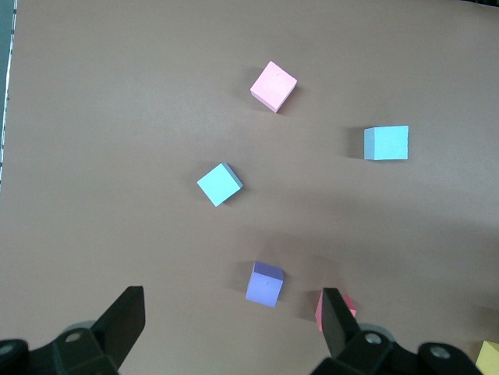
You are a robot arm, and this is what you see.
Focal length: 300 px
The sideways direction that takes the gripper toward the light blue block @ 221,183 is left.
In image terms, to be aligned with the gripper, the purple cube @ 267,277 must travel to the left.
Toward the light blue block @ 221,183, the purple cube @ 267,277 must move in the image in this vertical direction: up.
